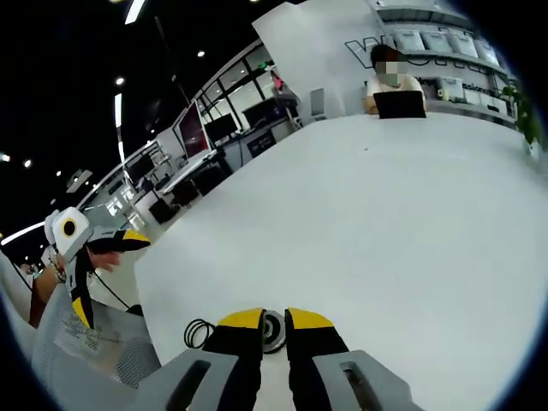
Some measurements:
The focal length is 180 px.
Range to the surface at (x=235, y=108) (centimeters)? A rough figure will do.
=> 352 cm.
Depth of the surface at (x=206, y=241) from the viewer (centimeters)? A rough figure will do.
=> 35 cm.
What's the range from the camera to the surface at (x=312, y=280) (centimeters)? A rough figure will do.
=> 19 cm.
Report the point-to-point distance between the surface at (x=235, y=108) and the surface at (x=312, y=280). Use centimeters. A rough figure will do.
=> 435 cm.
Check if the surface at (x=384, y=127) is closer to camera than the surface at (x=338, y=103).
=> Yep.
What's the z-distance of the surface at (x=384, y=137) from the camera (centimeters)? A rough figure will do.
=> 42 cm.
Estimate the distance from the camera to the surface at (x=380, y=304). Use centimeters. A rough figure will do.
=> 13 cm.
